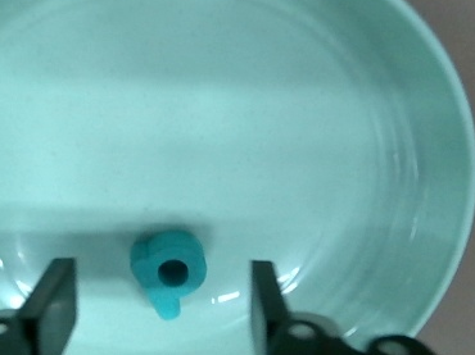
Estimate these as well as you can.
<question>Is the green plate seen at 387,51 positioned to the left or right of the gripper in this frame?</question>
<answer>Right.</answer>
